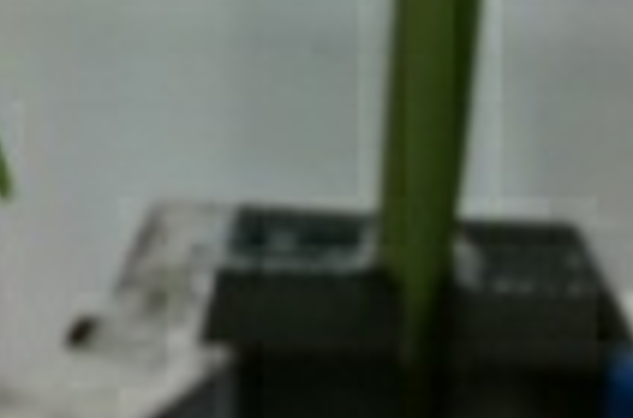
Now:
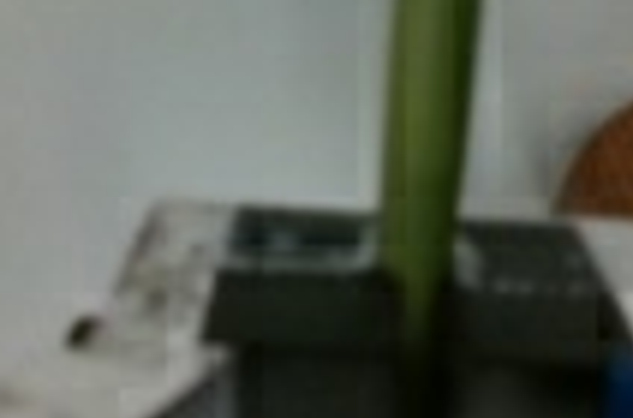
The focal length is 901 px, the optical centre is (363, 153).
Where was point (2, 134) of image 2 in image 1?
[56, 319]
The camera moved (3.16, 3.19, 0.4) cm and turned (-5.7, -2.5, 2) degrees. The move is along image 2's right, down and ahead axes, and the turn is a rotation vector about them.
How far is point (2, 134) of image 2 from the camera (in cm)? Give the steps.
Match in image 1: (56, 319)
Lens distortion: small
With the camera's turn undone = (56, 319) rotated by (5.7, 2.5, -2) degrees = (107, 236)
Parallax in x = 107 - 2 = 105 px
Pixels from centre = 107 - 363 = -256 px
Depth = (focal length * move right - pixels from centre * move ahead) / parallax = (901 * 3.16 - (-256) * 0.4) / 105 = (2847.16 - (-102.4)) / 105 = 2949.56 / 105 = 28.1 cm
